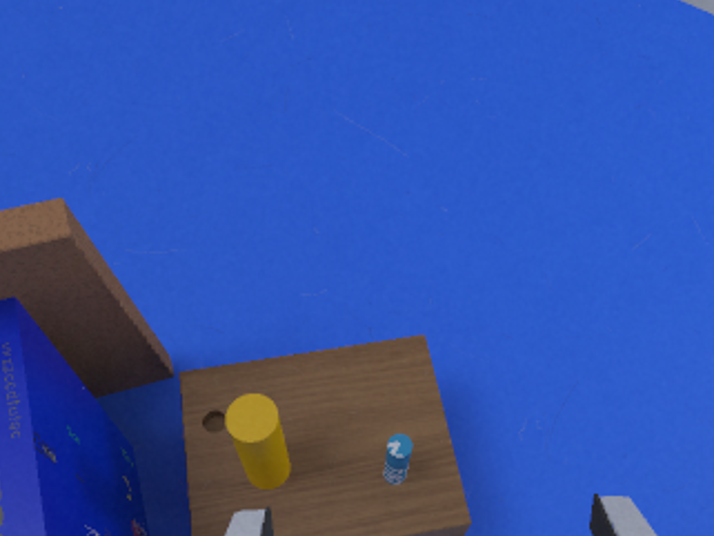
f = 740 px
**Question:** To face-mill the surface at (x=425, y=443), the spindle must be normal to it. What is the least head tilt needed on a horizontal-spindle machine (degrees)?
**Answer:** 90

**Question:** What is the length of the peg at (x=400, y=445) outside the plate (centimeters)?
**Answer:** 2.9

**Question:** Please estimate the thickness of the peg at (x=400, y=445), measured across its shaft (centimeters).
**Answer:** 0.8

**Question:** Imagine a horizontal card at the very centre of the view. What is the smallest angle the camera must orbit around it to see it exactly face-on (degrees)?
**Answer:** 33

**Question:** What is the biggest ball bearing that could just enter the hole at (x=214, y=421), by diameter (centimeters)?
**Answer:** 0.8

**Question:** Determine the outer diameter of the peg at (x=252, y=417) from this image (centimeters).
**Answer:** 1.5

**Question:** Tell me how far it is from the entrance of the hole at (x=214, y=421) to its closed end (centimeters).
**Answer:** 0.6

